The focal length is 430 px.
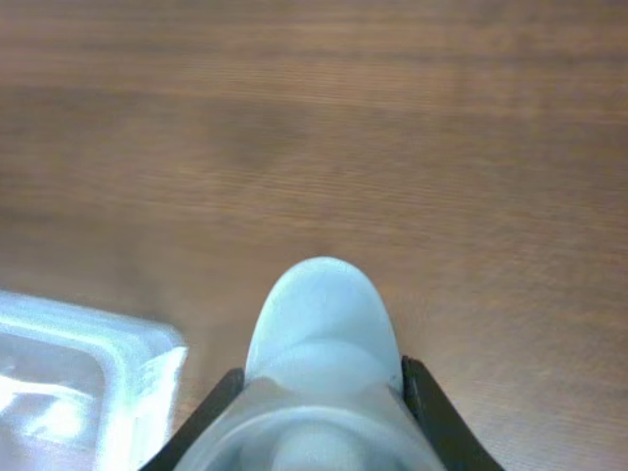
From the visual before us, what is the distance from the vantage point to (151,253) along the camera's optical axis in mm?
338

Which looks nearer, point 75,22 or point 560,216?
point 560,216

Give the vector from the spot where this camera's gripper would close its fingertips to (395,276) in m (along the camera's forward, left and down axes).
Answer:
(0.221, -0.063, -0.004)

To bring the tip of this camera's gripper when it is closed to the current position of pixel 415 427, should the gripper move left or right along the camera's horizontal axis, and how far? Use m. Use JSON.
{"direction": "right", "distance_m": 0.020}

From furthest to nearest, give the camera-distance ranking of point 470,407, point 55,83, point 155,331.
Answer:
point 55,83 > point 155,331 > point 470,407

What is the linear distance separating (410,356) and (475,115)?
184 mm

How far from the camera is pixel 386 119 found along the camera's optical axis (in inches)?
12.81

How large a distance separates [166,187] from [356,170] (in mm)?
153

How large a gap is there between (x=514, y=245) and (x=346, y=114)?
0.518ft

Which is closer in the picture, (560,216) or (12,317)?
(560,216)

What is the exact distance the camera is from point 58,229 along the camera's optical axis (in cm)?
34.8

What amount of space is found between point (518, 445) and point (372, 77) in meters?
0.288

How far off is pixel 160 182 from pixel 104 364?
15.3 centimetres

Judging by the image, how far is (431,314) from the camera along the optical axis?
312mm

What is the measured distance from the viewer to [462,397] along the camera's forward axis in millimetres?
305

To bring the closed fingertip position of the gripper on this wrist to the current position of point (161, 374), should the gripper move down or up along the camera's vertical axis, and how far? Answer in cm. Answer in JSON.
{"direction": "down", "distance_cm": 6.6}

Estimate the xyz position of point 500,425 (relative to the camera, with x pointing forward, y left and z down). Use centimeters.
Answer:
(30.1, -13.1, 13.4)

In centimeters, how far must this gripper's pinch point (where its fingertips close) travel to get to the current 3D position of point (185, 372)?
26.2

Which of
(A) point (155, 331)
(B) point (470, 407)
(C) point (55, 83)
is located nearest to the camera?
(B) point (470, 407)

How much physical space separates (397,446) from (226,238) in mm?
278

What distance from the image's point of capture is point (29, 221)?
352 millimetres

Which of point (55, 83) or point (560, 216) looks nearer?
point (560, 216)

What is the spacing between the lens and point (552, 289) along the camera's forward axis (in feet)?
0.998

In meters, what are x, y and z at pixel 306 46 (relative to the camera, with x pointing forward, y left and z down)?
(0.336, 0.006, -0.151)

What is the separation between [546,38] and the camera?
31.7cm

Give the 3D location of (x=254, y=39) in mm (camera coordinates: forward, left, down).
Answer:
(342, 48, -159)

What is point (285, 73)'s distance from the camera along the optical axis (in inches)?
13.25
